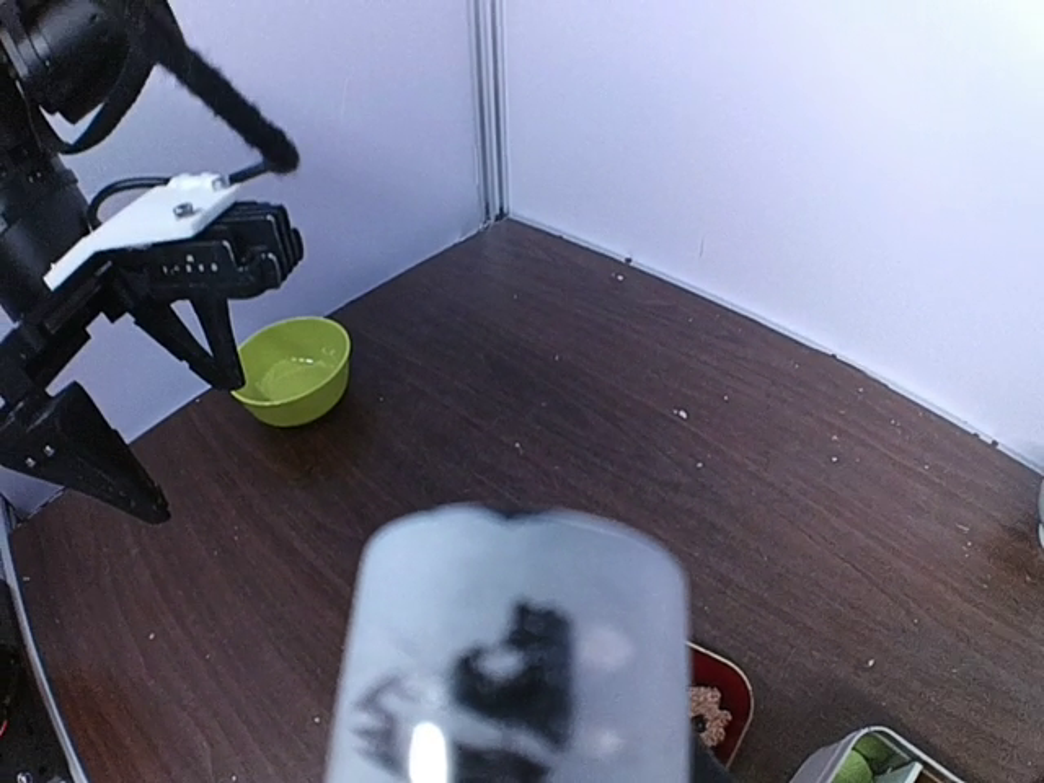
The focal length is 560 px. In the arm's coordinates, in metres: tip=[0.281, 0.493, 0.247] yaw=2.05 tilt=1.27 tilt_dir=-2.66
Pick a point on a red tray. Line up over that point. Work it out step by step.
Red tray: pixel (715, 672)
Where the gripper would land: below the image
Gap right in the image ≈ 0.100 m
Gap up in the image ≈ 0.071 m
Image right, in the arm's axes = (cos(yaw), sin(yaw)) = (cos(2.05), sin(2.05)) = (-0.461, 0.887)
Image up, in the arm's axes = (-sin(yaw), cos(yaw)) = (-0.887, -0.461)
Move = gap right × image right + gap up × image up = 0.100 × (-0.461, 0.887) + 0.071 × (-0.887, -0.461) = (-0.109, 0.056) m
New position = tip + move = (0.281, 0.493) + (-0.109, 0.056) = (0.172, 0.549) m
Distance to move = √((-0.109)² + 0.056²) = 0.123 m
Lined up to begin with (within 0.02 m)? 0.123 ≥ 0.02, so no
